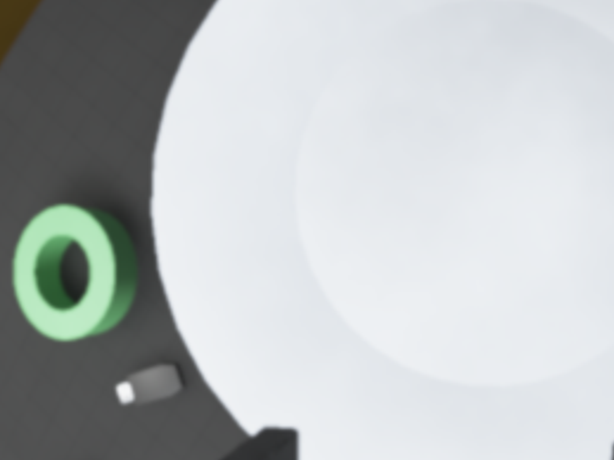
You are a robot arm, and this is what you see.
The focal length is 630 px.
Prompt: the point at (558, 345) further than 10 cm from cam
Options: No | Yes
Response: Yes

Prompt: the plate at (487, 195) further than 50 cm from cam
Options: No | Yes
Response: No

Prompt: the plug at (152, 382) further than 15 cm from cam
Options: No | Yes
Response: Yes

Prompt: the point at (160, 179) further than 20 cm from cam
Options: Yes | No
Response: Yes

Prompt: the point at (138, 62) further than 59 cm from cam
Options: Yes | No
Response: No

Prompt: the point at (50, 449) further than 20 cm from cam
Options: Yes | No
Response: Yes

